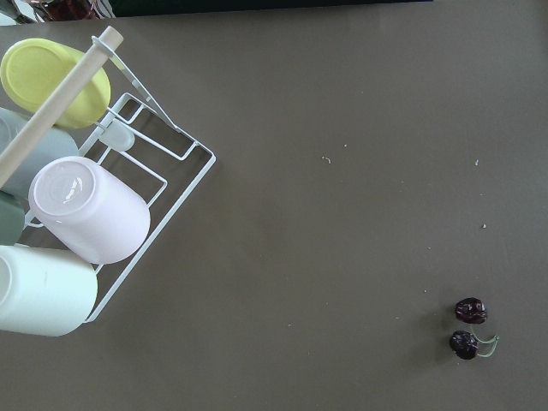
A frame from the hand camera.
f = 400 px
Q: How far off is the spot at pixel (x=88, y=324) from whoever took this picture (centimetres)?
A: 42.8 cm
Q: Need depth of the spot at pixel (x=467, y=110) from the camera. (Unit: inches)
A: 17.9 in
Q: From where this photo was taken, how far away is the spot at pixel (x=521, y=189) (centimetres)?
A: 43.7 cm
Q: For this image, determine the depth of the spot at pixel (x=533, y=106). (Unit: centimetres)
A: 45.3 cm
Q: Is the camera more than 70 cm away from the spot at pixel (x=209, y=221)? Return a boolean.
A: False
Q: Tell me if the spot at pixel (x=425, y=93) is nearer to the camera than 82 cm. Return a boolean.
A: True
